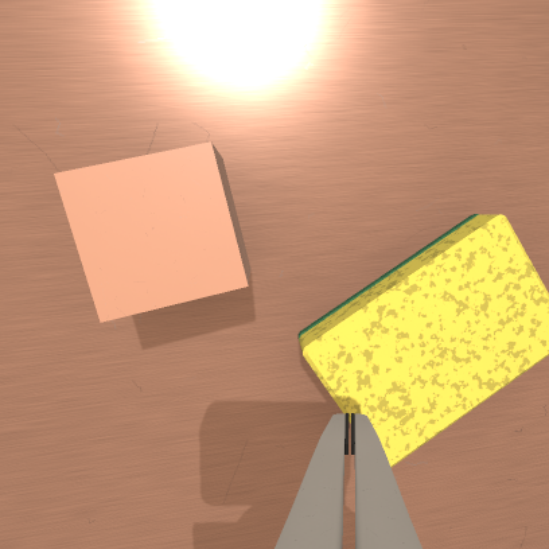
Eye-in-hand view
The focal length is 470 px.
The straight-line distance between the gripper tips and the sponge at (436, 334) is 58 mm.
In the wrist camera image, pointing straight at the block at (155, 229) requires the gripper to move up.
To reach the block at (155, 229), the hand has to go left.
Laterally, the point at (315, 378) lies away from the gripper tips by 16 mm left.
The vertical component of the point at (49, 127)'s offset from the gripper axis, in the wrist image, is 97 mm up.
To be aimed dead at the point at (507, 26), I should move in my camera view up.
